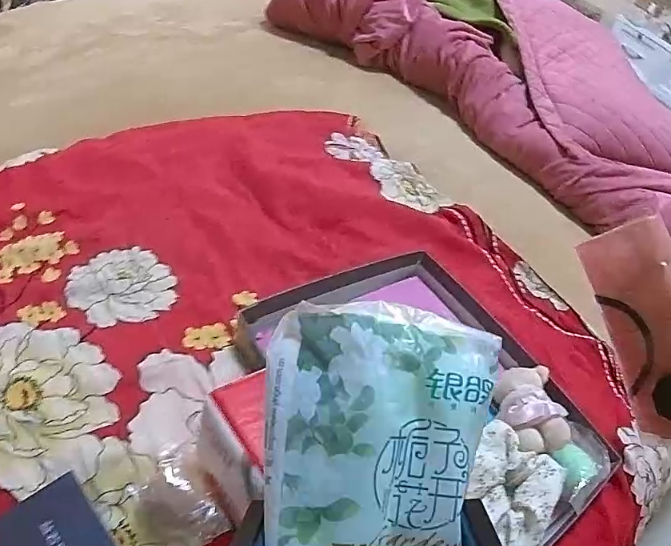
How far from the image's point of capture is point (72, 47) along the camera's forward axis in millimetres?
939

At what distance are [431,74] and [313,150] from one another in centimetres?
43.9

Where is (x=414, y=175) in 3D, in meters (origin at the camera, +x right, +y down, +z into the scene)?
(0.112, -0.144, 0.701)

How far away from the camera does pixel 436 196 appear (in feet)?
2.222

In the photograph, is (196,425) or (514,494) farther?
(196,425)

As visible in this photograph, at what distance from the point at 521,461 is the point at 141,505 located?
28.2 cm

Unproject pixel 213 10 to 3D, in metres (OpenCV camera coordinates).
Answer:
(-0.354, -0.777, 1.255)

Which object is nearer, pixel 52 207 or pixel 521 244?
pixel 52 207

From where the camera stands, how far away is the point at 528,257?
25.22 inches

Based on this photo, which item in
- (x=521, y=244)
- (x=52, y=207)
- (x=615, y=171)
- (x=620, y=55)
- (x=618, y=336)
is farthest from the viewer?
(x=620, y=55)

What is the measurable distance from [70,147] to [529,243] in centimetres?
65.4

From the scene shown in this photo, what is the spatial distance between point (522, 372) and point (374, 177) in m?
0.341

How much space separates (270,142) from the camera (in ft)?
2.225

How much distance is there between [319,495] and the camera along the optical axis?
0.303 feet

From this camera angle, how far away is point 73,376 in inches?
14.49

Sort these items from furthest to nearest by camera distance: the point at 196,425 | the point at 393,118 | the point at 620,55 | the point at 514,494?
the point at 620,55 > the point at 393,118 > the point at 196,425 > the point at 514,494

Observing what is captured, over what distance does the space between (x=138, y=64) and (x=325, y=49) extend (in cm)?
45.0

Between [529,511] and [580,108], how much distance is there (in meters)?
0.788

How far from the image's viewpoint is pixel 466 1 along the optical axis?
3.408ft

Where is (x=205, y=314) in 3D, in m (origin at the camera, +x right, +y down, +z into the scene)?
(-0.121, 0.035, 0.446)

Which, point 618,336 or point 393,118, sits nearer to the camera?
point 618,336

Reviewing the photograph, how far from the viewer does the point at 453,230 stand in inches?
23.63

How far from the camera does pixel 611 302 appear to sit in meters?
0.182
